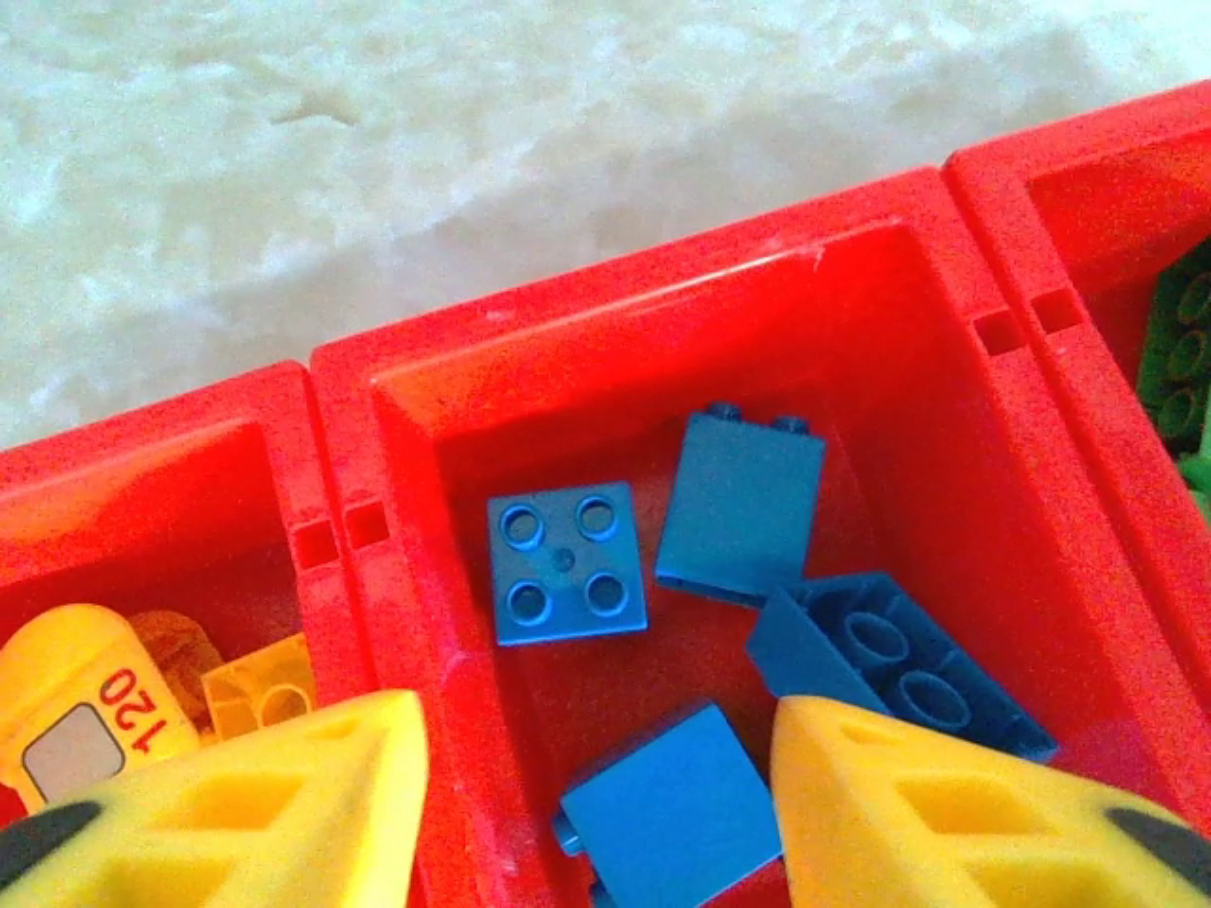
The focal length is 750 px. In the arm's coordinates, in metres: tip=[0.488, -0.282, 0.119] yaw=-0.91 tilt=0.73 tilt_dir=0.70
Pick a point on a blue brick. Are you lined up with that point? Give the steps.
Blue brick: pixel (672, 810)
Where the gripper would land if lowered vertically: (611, 701)
Gap right in the picture ≈ 0.013 m
Gap up in the picture ≈ -0.020 m
Picture right, in the arm's axes = (cos(yaw), sin(yaw)) = (cos(-0.91), sin(-0.91)) = (0.614, -0.790)
Picture up, in the arm's axes = (-sin(yaw), cos(yaw)) = (0.790, 0.614)
Move = gap right × picture right + gap up × picture up = 0.013 × (0.614, -0.790) + (-0.020) × (0.790, 0.614) = (-0.008, -0.023) m
Goal = tip + move = (0.488, -0.282) + (-0.008, -0.023) = (0.480, -0.305) m
Distance to move = √((-0.008)² + (-0.023)²) = 0.024 m
Lined up (within 0.02 m)? 0.024 ≥ 0.02, so no
